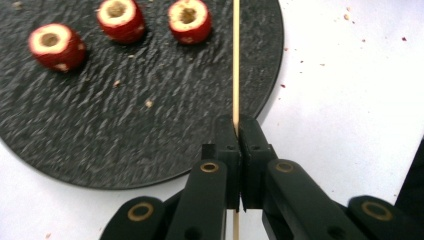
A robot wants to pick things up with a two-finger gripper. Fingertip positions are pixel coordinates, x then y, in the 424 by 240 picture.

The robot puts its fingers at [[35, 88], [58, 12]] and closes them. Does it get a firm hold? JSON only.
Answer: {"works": true}

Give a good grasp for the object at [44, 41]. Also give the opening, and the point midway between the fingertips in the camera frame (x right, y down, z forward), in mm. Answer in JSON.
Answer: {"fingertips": [[29, 77], [88, 23]], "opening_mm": 53, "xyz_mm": [-105, -49, 148]}

